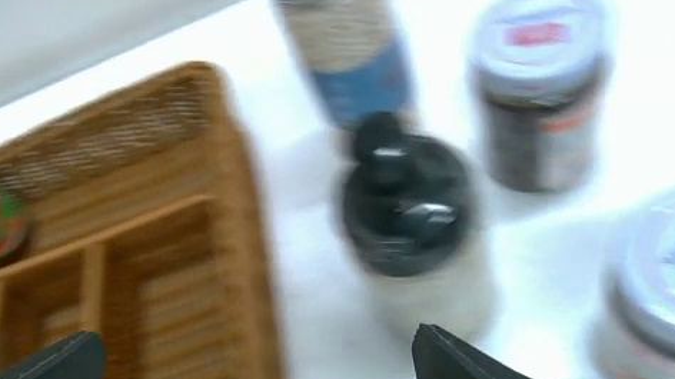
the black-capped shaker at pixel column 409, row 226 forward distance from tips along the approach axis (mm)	71
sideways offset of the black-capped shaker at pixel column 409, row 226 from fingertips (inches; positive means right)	2.3
